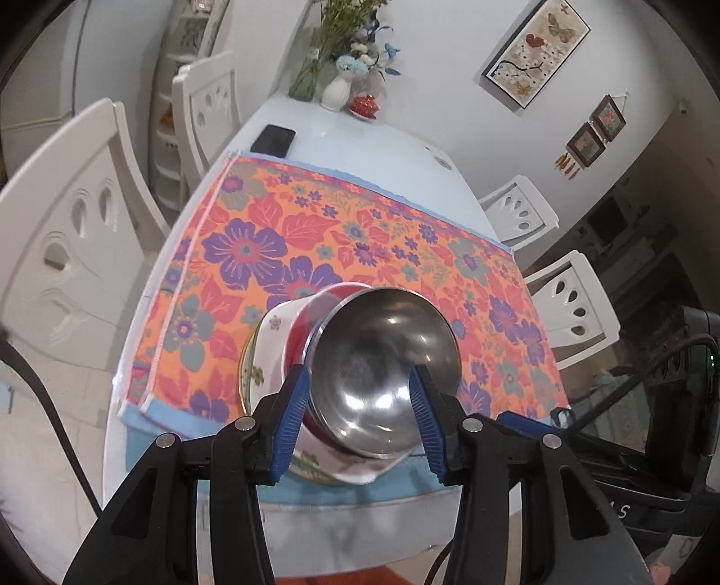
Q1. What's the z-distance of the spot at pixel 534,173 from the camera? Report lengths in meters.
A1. 1.133 meters.

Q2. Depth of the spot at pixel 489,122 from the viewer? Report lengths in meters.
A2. 0.932 meters.

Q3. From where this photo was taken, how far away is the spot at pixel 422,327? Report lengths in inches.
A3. 7.8 inches.

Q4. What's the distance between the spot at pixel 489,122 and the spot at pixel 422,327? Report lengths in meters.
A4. 1.215 meters.

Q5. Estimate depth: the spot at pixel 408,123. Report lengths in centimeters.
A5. 97.1 centimeters.

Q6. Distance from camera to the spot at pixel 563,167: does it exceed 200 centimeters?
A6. Nope.

